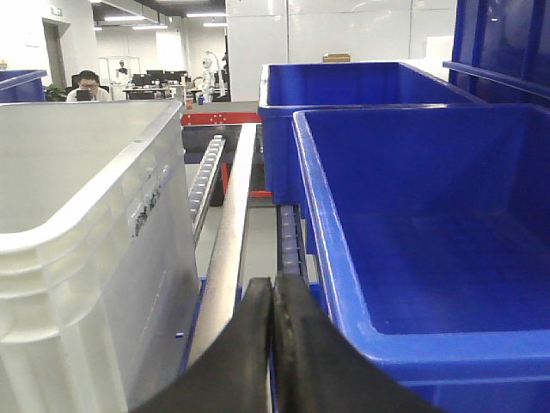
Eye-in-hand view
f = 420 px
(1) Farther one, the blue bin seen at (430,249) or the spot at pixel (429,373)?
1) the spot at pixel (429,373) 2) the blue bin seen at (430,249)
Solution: 2
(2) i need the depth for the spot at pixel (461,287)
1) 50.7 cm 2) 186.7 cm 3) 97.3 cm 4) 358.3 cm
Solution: 1
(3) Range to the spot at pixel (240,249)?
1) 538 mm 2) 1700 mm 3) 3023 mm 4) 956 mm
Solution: 1
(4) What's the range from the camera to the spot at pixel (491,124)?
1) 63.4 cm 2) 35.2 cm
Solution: 1
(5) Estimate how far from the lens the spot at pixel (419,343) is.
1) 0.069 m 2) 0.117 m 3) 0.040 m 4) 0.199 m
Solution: 4
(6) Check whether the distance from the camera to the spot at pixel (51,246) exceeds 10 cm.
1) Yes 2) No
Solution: 1
